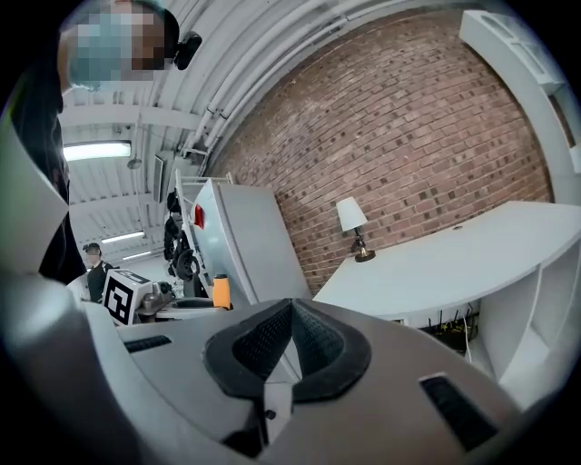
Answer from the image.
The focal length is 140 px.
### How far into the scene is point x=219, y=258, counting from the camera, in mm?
804 mm

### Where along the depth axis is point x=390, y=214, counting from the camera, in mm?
756 mm

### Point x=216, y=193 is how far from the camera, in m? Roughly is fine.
0.74 m

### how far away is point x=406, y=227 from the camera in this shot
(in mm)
710 mm

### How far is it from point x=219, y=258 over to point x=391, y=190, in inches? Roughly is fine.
46 in

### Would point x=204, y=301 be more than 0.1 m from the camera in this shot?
Yep

